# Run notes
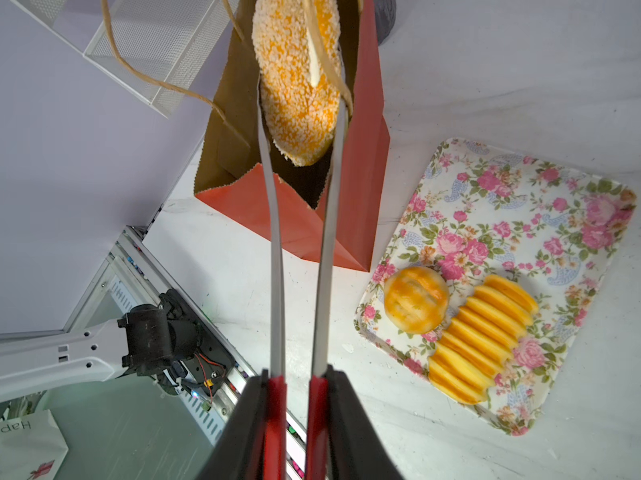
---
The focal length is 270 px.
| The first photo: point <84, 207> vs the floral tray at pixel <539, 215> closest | the floral tray at pixel <539, 215> |
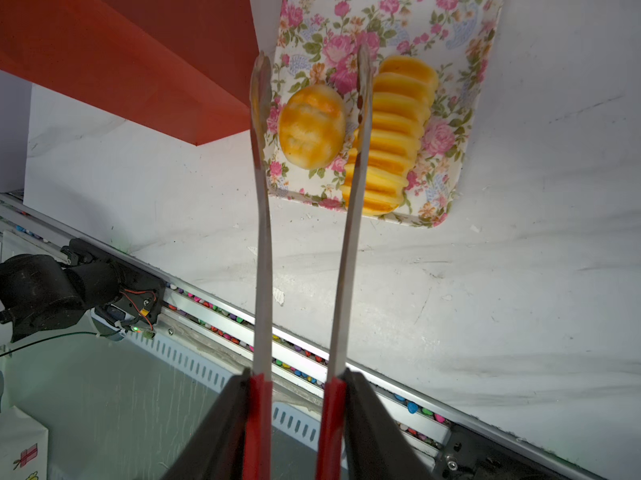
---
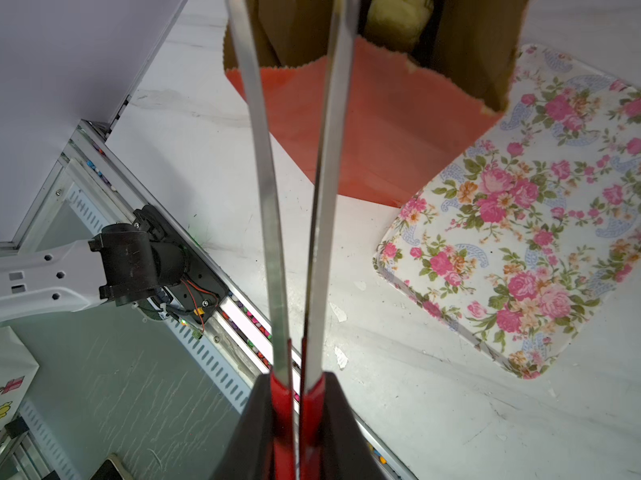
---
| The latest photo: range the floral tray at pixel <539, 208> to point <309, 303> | 35.2 cm |
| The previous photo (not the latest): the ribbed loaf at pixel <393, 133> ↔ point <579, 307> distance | 23.7 cm |
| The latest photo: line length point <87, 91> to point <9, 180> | 20.0 cm |
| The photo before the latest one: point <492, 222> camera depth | 29.2 cm |
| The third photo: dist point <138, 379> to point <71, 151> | 40.9 cm |
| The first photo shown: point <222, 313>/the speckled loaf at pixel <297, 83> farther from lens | point <222, 313> |
